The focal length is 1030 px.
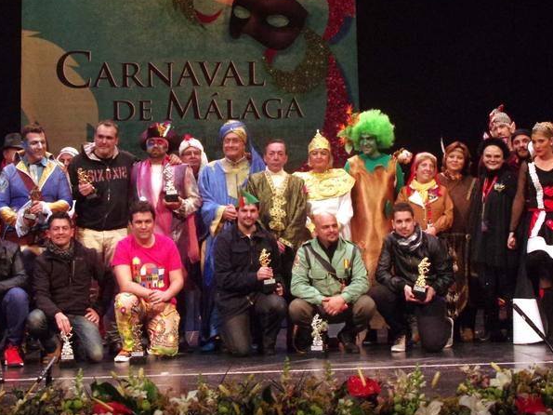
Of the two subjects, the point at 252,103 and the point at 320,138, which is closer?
the point at 320,138

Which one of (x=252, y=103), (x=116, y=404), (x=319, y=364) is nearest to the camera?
(x=116, y=404)

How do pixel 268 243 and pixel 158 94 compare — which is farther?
pixel 158 94

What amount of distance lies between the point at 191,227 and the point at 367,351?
4.68 feet

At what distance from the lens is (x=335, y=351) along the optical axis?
644 cm

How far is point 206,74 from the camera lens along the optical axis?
27.3ft

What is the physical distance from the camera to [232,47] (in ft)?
27.4

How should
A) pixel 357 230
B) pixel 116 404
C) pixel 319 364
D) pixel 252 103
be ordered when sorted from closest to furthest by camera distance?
pixel 116 404, pixel 319 364, pixel 357 230, pixel 252 103

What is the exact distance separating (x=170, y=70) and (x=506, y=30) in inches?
111

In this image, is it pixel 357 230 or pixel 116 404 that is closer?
pixel 116 404

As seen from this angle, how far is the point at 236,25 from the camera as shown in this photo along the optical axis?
8.36 metres

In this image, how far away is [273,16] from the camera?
8361 millimetres

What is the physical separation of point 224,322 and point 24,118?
2.82 metres

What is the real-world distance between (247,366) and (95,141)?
197 centimetres

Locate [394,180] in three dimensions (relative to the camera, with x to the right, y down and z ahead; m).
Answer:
(0.82, -0.19, 7.11)

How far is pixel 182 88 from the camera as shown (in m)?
8.31

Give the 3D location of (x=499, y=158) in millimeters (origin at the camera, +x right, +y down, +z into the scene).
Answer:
(1461, -320, 6714)

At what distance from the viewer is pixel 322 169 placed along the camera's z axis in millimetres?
6954

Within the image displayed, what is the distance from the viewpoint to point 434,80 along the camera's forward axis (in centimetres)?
849

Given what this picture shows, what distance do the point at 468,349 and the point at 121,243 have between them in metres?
2.22

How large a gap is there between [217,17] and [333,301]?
10.1 ft

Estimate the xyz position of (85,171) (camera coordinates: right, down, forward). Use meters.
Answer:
(-1.24, -0.23, 6.69)

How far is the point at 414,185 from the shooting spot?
6989 millimetres
